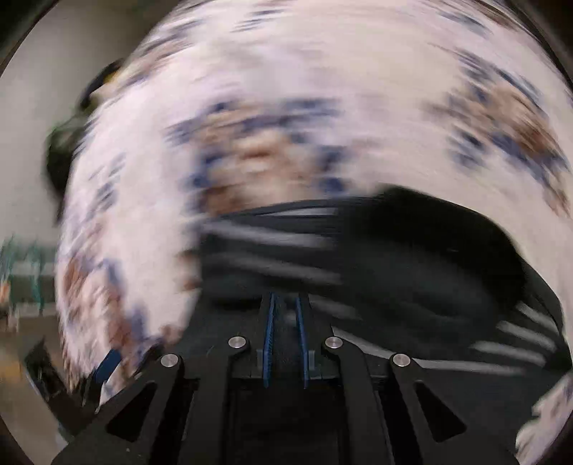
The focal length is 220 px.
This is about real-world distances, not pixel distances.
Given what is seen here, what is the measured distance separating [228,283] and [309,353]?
100mm

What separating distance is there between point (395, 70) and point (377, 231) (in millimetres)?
174

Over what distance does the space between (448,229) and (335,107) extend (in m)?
0.136

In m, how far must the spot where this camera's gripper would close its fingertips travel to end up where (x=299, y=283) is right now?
0.022

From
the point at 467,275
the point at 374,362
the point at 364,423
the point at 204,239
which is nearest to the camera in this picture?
the point at 364,423

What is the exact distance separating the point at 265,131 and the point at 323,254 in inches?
4.58

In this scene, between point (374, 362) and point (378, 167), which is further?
point (378, 167)

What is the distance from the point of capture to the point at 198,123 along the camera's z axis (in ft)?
0.635

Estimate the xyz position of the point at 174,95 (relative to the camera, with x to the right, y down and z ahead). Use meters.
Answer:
(-0.148, -0.194, 0.214)

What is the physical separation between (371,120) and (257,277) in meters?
0.158

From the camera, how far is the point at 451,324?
0.399 feet

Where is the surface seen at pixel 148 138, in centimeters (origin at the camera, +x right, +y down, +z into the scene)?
(-17.6, -13.3, 21.6)

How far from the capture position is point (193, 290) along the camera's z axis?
170mm

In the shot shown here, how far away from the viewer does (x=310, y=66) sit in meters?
0.171

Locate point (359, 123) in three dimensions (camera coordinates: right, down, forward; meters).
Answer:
(0.060, -0.100, 0.158)

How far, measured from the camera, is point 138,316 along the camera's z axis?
19.2 centimetres

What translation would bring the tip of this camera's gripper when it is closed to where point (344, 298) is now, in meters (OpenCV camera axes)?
(0.037, 0.000, 0.012)

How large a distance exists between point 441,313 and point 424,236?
5.8 cm

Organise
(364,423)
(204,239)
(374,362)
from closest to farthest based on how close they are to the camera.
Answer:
1. (364,423)
2. (374,362)
3. (204,239)

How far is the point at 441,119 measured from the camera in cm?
14.0

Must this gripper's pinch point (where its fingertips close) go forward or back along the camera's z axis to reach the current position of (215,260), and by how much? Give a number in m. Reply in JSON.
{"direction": "forward", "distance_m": 0.038}

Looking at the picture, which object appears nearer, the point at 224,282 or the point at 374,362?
the point at 374,362

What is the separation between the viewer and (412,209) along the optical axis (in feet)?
0.432

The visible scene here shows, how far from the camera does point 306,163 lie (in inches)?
6.41

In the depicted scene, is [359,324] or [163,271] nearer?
[359,324]

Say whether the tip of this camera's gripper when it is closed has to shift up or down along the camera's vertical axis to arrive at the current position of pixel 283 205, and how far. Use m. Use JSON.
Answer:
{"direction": "up", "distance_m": 0.064}

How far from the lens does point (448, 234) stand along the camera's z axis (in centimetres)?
12.6
